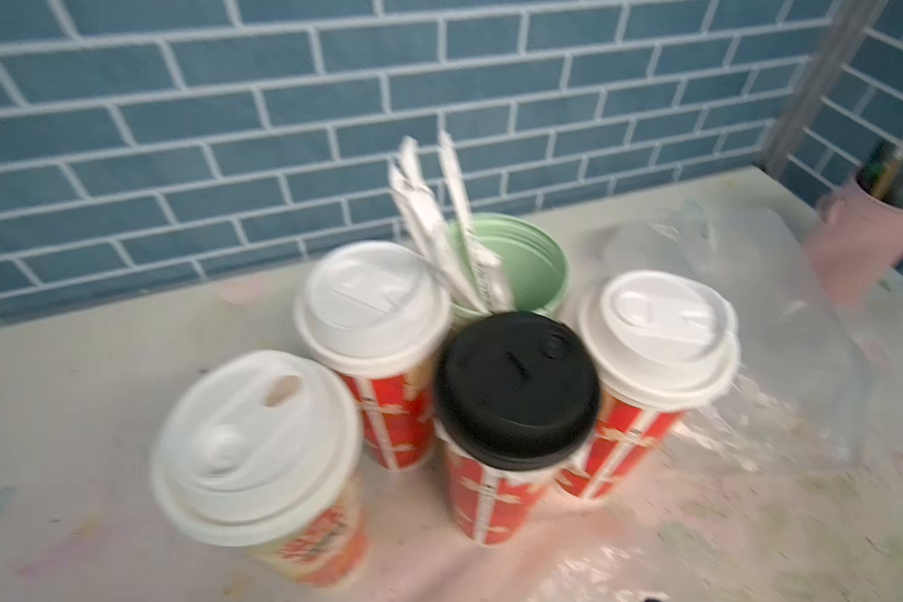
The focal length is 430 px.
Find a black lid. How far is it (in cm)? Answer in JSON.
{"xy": [516, 384], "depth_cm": 21.4}
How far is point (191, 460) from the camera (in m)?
0.190
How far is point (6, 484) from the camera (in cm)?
35.6
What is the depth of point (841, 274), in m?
0.504
